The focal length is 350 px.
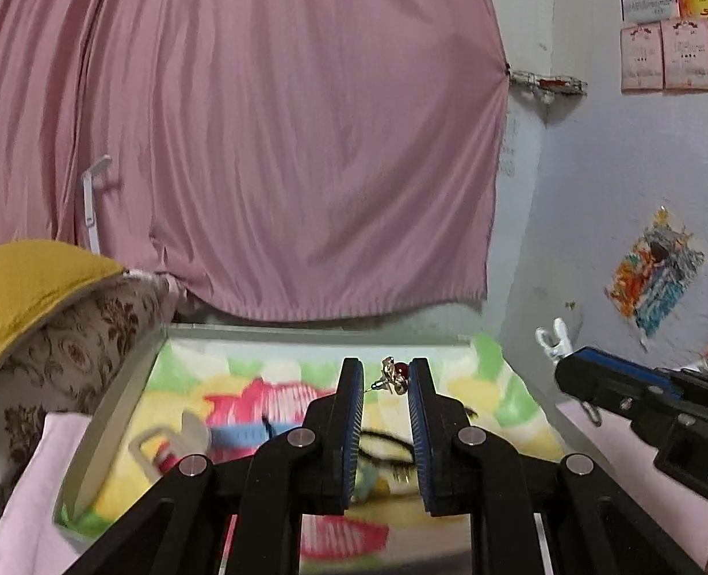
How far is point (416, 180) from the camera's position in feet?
3.943

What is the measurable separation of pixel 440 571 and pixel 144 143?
1.337 metres

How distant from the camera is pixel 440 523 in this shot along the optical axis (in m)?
0.175

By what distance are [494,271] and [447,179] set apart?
46.2cm

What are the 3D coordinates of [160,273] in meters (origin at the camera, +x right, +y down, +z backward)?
(-0.682, -0.046, -1.113)

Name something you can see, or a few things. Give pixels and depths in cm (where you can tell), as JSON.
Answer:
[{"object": "shallow tray", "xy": [102, 431], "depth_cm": 17.9}, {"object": "floral cushion", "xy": [73, 356]}, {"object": "pink curtain", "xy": [252, 108], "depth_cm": 104.4}, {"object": "red bead", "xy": [400, 370]}, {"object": "white clip", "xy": [171, 440], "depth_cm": 18.3}]

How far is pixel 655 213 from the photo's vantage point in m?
0.746

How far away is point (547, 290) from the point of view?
124.9 centimetres

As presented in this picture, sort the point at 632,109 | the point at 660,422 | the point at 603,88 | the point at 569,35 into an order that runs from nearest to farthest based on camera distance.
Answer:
the point at 660,422, the point at 632,109, the point at 603,88, the point at 569,35

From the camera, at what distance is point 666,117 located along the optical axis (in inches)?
25.60

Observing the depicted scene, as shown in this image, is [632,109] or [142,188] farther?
[142,188]

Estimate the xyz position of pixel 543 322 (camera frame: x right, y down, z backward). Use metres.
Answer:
(0.754, 0.144, -1.270)

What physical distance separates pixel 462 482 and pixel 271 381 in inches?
10.62

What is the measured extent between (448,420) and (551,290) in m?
1.366

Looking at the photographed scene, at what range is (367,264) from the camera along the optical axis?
1300mm

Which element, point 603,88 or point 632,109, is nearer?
point 632,109

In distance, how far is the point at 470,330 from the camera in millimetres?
1514

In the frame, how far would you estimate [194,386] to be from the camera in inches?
11.10
